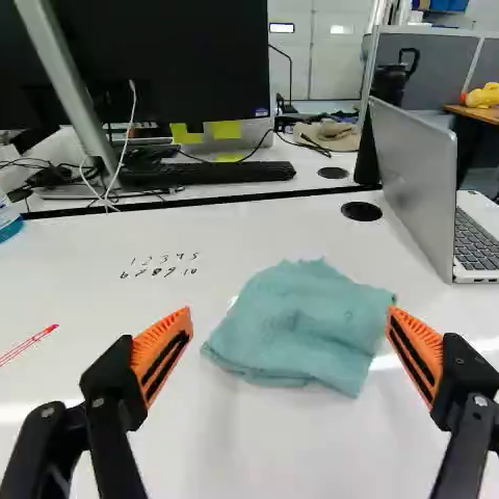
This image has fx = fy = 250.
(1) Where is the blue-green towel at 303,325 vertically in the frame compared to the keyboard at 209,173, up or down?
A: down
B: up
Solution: A
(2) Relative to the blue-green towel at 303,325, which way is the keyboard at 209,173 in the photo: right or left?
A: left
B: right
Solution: A
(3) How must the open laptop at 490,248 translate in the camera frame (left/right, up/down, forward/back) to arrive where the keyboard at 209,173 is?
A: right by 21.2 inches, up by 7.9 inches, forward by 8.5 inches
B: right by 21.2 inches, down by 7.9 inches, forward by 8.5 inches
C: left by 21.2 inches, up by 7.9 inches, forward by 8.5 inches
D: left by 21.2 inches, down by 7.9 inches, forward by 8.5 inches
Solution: C
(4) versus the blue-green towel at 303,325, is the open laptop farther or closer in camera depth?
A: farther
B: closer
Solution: A
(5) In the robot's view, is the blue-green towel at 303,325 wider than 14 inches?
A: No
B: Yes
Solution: A
